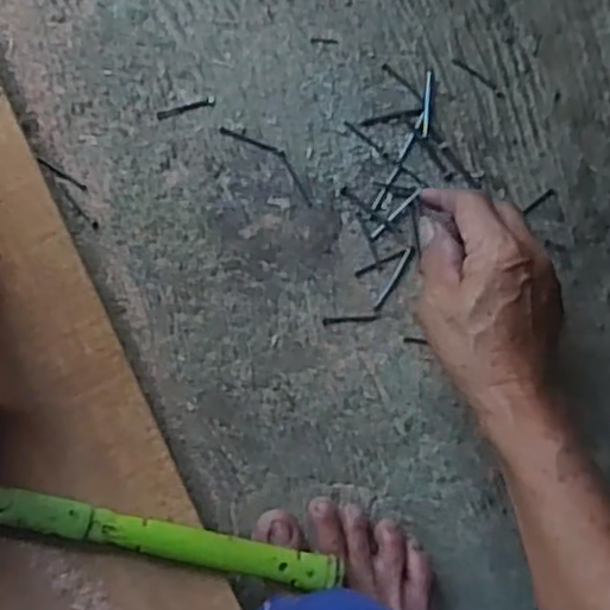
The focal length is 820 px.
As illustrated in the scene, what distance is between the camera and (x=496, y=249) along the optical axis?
1.523 feet

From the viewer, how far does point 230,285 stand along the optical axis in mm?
526

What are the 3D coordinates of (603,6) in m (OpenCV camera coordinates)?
(0.205, -0.206, 0.580)

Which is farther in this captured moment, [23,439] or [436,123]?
[436,123]

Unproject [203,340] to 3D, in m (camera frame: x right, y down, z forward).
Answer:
(-0.066, 0.023, 0.521)

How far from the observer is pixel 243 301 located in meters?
0.529

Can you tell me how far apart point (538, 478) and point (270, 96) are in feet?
0.946

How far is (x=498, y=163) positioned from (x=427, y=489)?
8.84 inches

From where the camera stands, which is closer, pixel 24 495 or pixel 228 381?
pixel 24 495

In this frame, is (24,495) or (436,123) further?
(436,123)

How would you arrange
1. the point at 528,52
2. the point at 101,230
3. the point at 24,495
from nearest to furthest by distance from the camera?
1. the point at 24,495
2. the point at 101,230
3. the point at 528,52

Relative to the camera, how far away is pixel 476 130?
55.9 cm

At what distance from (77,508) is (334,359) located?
18.7 centimetres

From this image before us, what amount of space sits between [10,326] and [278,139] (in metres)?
0.208

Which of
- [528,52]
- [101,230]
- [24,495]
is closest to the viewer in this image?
[24,495]

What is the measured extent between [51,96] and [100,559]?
0.287 metres

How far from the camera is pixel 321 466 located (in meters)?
0.535

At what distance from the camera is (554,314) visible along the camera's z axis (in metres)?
0.487

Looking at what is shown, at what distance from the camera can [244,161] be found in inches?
20.94

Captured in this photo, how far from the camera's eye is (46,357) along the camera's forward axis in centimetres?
46.9

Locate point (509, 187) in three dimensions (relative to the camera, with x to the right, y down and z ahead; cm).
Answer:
(13.8, -8.0, 56.5)

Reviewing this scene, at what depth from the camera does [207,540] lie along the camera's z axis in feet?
1.552

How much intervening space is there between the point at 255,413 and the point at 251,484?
0.151 feet
